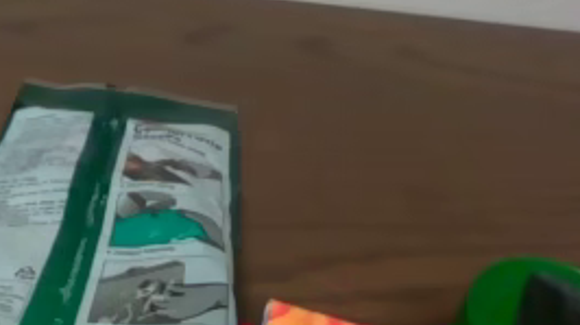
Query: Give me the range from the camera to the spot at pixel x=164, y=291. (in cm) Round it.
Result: Around 27cm.
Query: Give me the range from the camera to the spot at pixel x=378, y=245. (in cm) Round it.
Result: Around 39cm.
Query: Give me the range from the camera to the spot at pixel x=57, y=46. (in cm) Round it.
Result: Around 48cm.
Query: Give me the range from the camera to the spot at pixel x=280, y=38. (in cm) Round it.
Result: Around 56cm.
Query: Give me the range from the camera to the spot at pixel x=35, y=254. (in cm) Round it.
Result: Around 29cm.
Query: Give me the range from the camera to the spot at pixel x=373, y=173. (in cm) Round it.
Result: Around 43cm.
